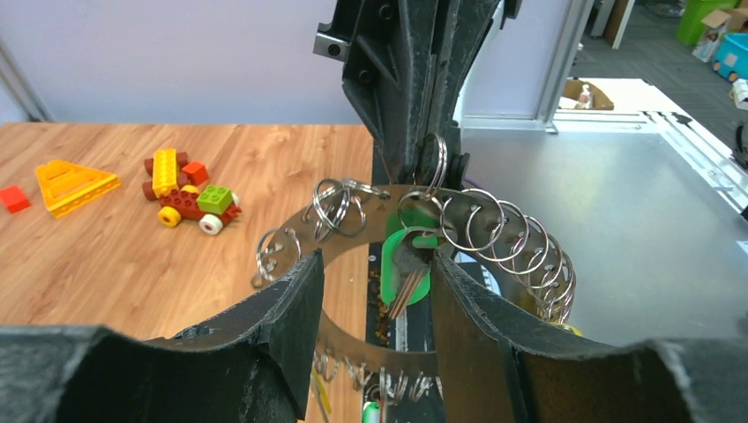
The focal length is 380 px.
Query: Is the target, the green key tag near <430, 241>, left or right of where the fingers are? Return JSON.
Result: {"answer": "right"}
